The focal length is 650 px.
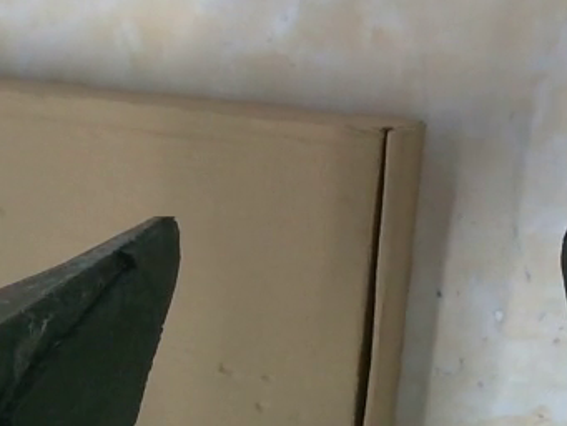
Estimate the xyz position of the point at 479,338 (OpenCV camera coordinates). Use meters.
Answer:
(0.084, 0.054, 0.275)

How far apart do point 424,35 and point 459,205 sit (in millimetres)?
73

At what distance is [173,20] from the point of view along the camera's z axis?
0.307 m

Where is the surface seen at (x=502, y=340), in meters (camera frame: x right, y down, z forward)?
(0.093, 0.054, 0.272)

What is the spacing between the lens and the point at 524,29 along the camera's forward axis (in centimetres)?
25.0

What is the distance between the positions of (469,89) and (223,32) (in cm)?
11.5

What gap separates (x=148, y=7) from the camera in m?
0.310

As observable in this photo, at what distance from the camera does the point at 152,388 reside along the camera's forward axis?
0.260 meters

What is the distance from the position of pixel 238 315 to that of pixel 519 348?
12.0 cm

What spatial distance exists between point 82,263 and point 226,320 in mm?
129

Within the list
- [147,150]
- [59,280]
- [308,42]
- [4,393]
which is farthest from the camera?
[308,42]

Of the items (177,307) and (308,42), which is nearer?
(177,307)

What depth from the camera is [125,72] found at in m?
0.319

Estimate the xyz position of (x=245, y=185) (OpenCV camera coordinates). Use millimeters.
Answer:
(-13, -10, 235)

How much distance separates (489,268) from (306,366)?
90 mm

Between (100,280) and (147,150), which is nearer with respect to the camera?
(100,280)

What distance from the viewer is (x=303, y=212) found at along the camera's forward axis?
0.229 metres

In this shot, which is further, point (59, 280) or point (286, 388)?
point (286, 388)

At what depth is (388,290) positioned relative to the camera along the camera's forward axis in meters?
0.232

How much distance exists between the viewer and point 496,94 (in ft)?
0.847

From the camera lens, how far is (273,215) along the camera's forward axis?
0.233 m

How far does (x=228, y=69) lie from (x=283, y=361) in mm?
135

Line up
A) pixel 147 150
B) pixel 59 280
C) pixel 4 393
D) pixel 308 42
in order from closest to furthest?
pixel 4 393 → pixel 59 280 → pixel 147 150 → pixel 308 42
